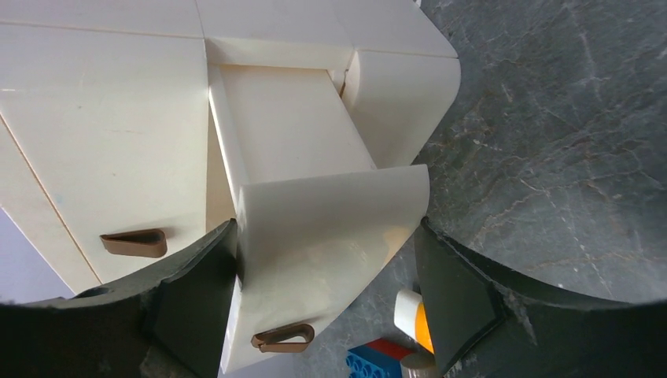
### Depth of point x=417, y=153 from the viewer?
25.9 cm

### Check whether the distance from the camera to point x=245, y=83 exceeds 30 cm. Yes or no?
no

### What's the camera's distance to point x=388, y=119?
21.1 cm

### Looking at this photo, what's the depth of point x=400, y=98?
20.1 cm

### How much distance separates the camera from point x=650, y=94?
13.4 cm

